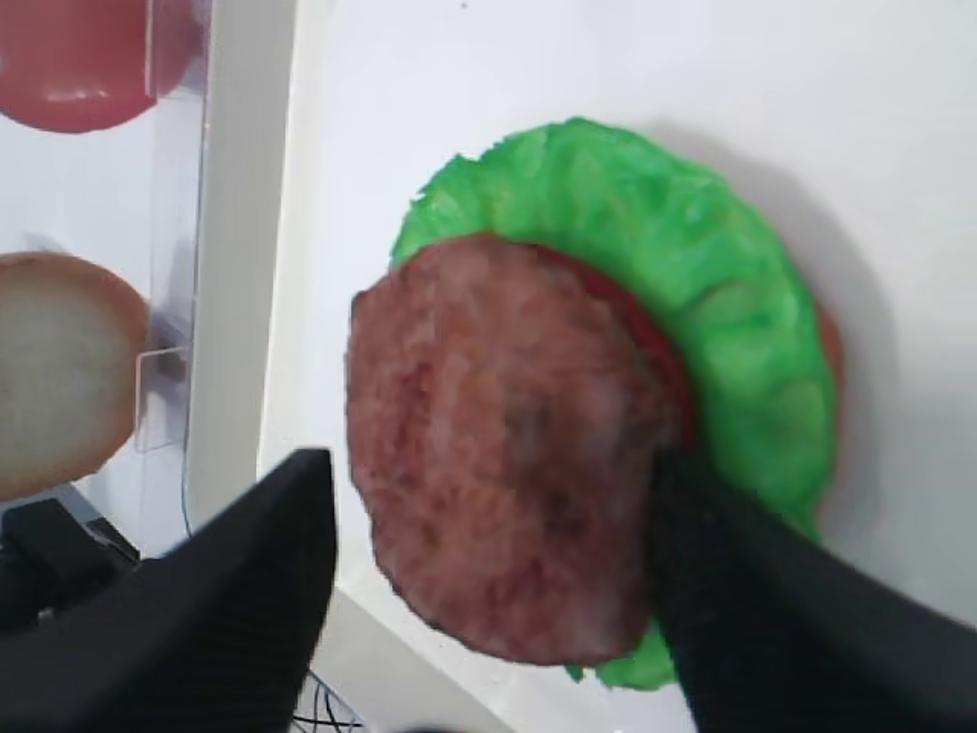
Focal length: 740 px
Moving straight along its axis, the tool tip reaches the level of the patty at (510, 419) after 1.1 cm.
